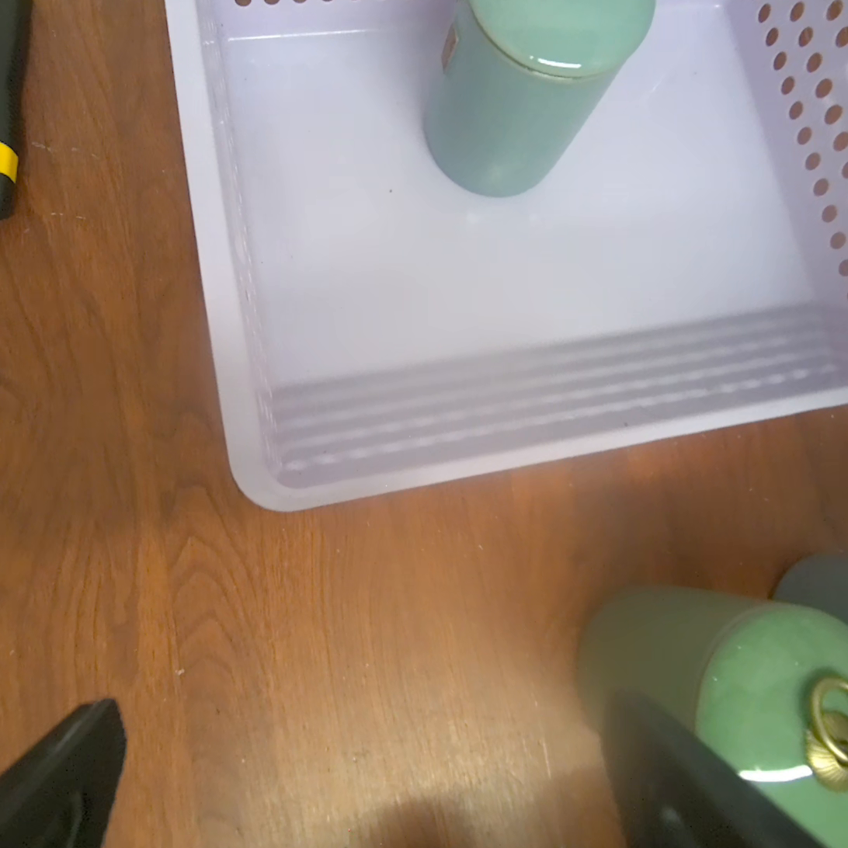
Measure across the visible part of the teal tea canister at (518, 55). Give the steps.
Real size ≈ 7.1 cm
Edges: (447, 37), (611, 80)
Apparent size = √((611 − 447)² + (80 − 37)²) = 170 px
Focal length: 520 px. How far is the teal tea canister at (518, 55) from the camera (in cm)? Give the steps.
Depth = focal length × real size / apparent size = 520 × 7.1 / 170 = 21.7 cm
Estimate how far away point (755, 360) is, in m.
0.29
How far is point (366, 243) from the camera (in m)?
0.27
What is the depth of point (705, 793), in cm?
7.0
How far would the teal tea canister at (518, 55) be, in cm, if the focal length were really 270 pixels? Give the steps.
Depth = focal length × real size / apparent size = 270 × 7.1 / 170 = 11.3 cm
